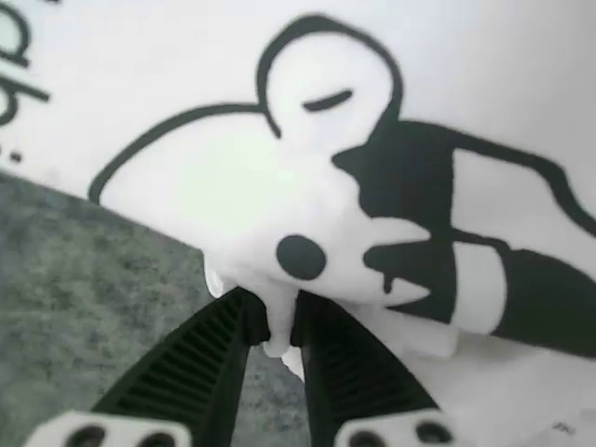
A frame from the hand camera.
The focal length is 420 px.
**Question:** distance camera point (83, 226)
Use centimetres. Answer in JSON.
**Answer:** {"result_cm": 12.1}

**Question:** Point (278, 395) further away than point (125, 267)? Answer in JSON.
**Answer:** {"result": true}

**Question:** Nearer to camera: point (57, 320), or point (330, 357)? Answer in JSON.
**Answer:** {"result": "point (330, 357)"}

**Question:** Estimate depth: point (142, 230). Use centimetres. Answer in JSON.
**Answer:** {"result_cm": 12.1}

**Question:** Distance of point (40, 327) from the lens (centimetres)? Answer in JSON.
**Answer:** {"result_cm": 13.5}

